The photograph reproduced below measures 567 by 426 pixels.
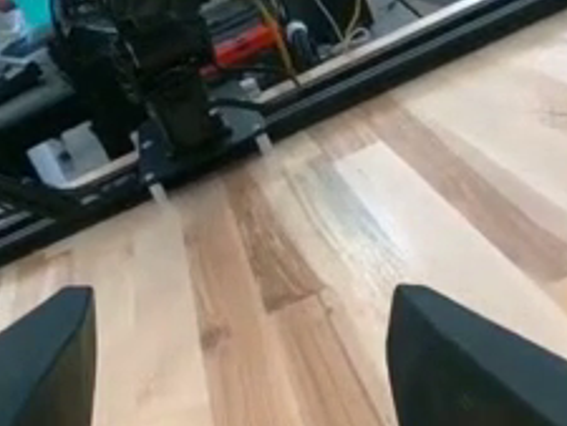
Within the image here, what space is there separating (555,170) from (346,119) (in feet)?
0.846

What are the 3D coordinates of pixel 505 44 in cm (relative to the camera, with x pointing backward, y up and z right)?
(-75.5, 15.1, 19.4)

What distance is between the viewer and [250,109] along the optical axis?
79.0 cm

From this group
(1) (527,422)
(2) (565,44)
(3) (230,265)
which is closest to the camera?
(1) (527,422)

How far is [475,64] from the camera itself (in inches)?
29.15

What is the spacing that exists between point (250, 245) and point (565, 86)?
10.01 inches

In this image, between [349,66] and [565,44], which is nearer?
[565,44]

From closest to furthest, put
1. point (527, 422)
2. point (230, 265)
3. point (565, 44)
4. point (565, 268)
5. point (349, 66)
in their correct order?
1. point (527, 422)
2. point (565, 268)
3. point (230, 265)
4. point (565, 44)
5. point (349, 66)

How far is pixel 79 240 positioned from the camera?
0.738 metres

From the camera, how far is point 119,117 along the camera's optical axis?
1181 millimetres

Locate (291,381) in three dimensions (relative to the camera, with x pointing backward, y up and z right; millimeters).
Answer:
(-426, -86, 2)

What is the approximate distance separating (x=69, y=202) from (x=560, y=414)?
2.379 ft

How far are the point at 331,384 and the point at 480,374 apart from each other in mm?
336

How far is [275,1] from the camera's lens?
2.156 feet

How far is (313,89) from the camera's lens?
2.661 feet

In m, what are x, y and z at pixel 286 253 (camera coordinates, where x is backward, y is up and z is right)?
(-0.557, -0.027, 0.000)

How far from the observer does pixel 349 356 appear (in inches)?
16.75

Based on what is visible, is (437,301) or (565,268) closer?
(437,301)

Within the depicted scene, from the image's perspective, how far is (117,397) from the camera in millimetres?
474

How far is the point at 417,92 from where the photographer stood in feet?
2.429

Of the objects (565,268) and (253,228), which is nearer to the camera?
(565,268)

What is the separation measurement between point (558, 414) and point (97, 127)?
1155mm

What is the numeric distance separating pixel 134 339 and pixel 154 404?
83 mm
